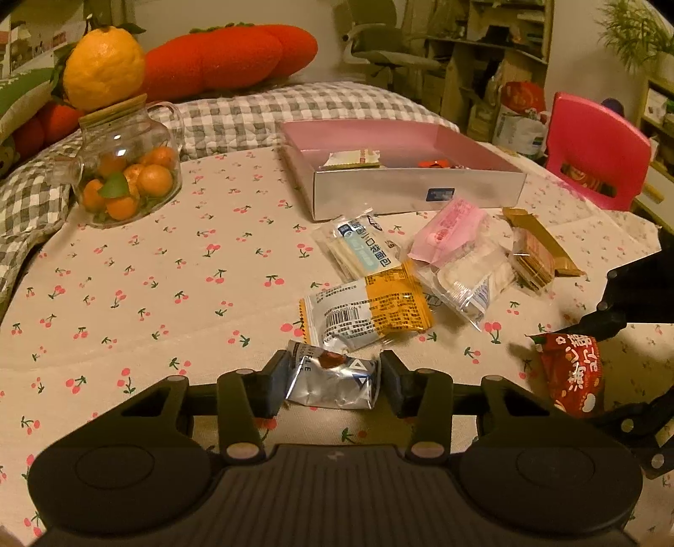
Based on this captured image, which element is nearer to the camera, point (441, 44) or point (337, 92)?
point (337, 92)

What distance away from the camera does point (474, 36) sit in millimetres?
1709

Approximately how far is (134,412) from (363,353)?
0.126 m

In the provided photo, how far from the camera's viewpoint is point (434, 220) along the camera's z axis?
0.235 meters

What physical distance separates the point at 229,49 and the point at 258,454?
1.672 ft

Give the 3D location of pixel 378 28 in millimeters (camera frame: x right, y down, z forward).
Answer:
(282, -1624, 1465)

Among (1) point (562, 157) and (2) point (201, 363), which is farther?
(1) point (562, 157)

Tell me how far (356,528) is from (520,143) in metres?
1.969

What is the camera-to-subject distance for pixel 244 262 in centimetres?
23.1

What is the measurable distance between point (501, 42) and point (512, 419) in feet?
7.152

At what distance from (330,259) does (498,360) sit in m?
0.139

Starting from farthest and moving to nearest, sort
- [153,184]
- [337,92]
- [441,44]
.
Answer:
[441,44] → [337,92] → [153,184]

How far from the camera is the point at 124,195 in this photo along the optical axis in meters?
0.258

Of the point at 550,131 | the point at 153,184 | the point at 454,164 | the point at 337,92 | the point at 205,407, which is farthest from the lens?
the point at 550,131

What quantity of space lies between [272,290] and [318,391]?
0.087m

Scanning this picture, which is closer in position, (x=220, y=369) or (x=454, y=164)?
(x=220, y=369)

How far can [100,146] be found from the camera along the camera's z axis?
0.233 m

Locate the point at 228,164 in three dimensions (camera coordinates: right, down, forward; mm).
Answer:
(-139, -160, 375)

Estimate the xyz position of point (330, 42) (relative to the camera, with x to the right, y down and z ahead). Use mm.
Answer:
(-27, -1778, 1785)

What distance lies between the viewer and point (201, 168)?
0.365 meters

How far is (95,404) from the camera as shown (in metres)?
0.132

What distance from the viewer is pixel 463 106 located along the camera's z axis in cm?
202.0

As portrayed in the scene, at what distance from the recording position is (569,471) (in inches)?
1.57
